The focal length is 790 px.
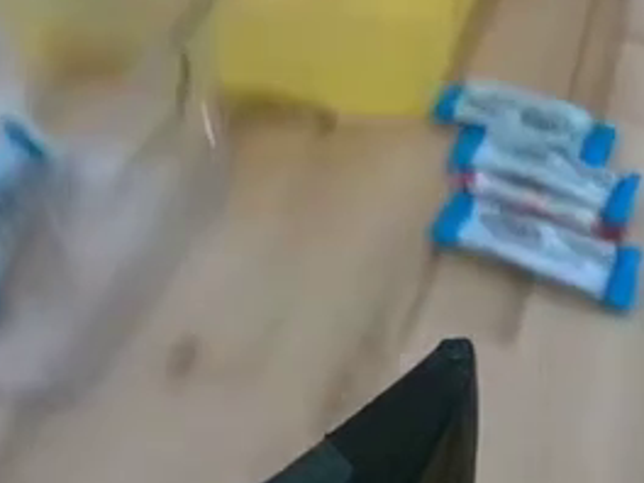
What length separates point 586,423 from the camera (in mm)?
299

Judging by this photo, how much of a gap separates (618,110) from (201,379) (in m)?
0.254

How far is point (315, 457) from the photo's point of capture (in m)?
0.074

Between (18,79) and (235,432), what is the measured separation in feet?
0.822

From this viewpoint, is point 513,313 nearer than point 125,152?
Yes

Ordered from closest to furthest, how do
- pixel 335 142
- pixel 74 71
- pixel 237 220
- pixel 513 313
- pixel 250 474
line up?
pixel 250 474, pixel 513 313, pixel 237 220, pixel 335 142, pixel 74 71

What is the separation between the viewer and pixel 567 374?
12.36 inches

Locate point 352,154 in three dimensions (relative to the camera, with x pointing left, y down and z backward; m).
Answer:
(-0.017, -0.044, -0.405)

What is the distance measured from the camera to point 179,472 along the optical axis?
0.309 m

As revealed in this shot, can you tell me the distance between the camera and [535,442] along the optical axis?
0.297m

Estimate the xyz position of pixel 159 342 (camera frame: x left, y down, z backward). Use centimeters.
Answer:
(6.4, 4.1, -34.7)

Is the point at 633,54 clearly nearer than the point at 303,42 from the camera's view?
No

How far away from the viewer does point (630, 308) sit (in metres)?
0.329

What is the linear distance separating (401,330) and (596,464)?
0.098m

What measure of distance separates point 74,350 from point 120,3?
169 mm

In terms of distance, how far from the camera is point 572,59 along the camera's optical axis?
440mm

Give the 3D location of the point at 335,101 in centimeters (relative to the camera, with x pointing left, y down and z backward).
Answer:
(-0.9, -7.4, -42.7)

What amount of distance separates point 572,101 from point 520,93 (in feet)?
0.109

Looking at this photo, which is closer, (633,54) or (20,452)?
(20,452)

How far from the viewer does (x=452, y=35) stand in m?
0.400

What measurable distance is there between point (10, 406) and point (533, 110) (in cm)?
26.8

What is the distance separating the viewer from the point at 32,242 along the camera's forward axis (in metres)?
0.387

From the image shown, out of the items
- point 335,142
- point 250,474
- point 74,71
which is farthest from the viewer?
point 74,71
